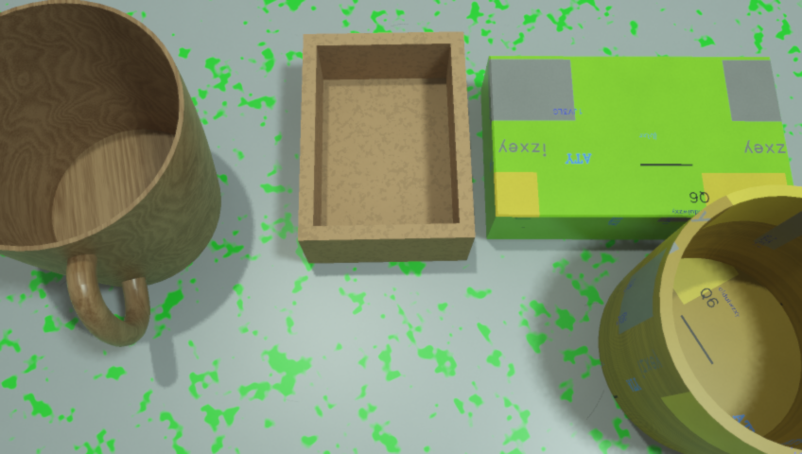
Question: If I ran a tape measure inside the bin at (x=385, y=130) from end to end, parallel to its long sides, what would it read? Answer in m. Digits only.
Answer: 0.088

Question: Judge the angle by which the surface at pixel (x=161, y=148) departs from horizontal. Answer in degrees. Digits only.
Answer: 0

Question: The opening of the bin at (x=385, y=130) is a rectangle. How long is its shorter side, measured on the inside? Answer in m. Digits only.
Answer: 0.062

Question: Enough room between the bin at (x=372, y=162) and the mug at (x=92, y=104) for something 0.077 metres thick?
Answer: no

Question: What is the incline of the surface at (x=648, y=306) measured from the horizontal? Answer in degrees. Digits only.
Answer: 90

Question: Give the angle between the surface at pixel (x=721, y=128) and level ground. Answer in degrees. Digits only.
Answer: 0

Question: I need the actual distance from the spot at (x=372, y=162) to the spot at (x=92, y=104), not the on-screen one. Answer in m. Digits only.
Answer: 0.132

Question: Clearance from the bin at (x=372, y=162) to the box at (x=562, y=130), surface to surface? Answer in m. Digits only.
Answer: 0.010

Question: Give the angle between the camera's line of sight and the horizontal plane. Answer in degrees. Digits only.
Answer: 72

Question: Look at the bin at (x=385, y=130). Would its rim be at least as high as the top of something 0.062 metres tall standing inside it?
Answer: no

